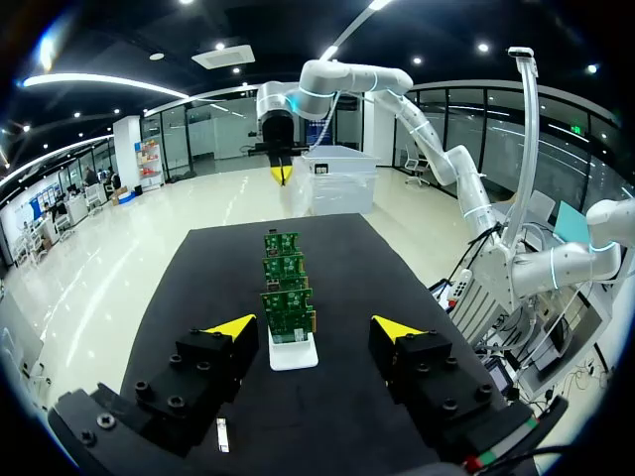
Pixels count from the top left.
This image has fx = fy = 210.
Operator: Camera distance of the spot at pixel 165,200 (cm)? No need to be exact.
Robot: Around 355 cm.
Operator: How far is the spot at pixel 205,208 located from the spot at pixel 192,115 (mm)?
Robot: Roughly 3538 mm in a straight line.
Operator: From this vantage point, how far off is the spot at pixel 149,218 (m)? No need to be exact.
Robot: I'd say 2.82 m.
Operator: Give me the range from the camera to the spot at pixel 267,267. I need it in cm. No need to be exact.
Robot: Maybe 32 cm.
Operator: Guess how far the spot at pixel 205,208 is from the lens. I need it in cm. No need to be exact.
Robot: 303 cm or so.
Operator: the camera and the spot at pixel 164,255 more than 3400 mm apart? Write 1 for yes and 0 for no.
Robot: 0
